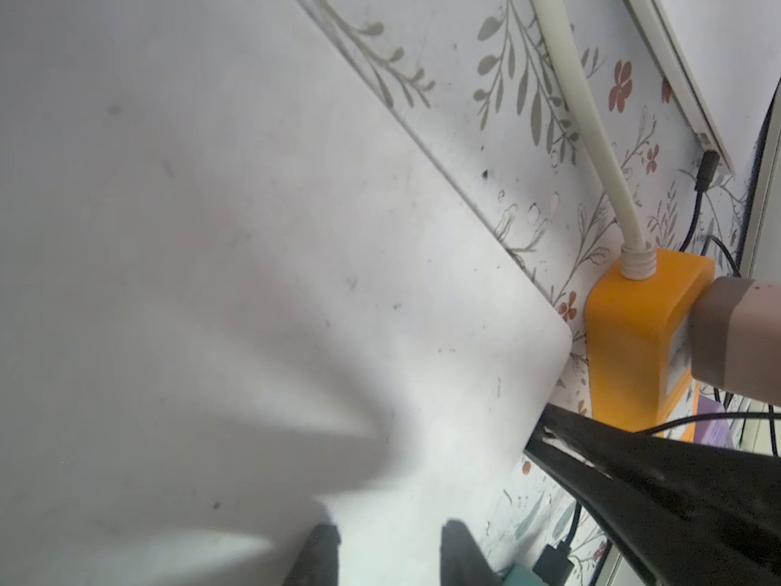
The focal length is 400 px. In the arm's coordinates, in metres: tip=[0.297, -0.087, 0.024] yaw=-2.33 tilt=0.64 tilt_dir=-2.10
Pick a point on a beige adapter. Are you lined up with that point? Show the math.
Beige adapter: pixel (778, 343)
Where the gripper would land, going straight down: (401, 542)
Gap right in the image ≈ 0.146 m
Gap up in the image ≈ 0.022 m
Image right, in the arm's axes = (cos(yaw), sin(yaw)) = (cos(-2.33), sin(-2.33)) = (-0.688, -0.725)
Image up, in the arm's axes = (-sin(yaw), cos(yaw)) = (0.725, -0.688)
Move = gap right · image right + gap up · image up = 0.146 · (-0.688, -0.725) + 0.022 · (0.725, -0.688) = (-0.084, -0.121) m
Goal = tip + move = (0.297, -0.087) + (-0.084, -0.121) = (0.213, -0.208) m
Distance to move = √((-0.084)² + (-0.121)²) = 0.147 m
Lined up (within 0.02 m)? 0.147 ≥ 0.02, so no
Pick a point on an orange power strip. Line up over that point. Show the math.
Orange power strip: pixel (634, 343)
Where the gripper would land, going straight down: (401, 542)
Gap right in the image ≈ 0.117 m
Gap up in the image ≈ 0.017 m
Image right, in the arm's axes = (cos(yaw), sin(yaw)) = (cos(-2.33), sin(-2.33)) = (-0.688, -0.725)
Image up, in the arm's axes = (-sin(yaw), cos(yaw)) = (0.725, -0.688)
Move = gap right · image right + gap up · image up = 0.117 · (-0.688, -0.725) + 0.017 · (0.725, -0.688) = (-0.068, -0.097) m
Goal = tip + move = (0.297, -0.087) + (-0.068, -0.097) = (0.229, -0.184) m
Distance to move = √((-0.068)² + (-0.097)²) = 0.118 m
Lined up before moving (within 0.02 m)? 0.118 ≥ 0.02, so no
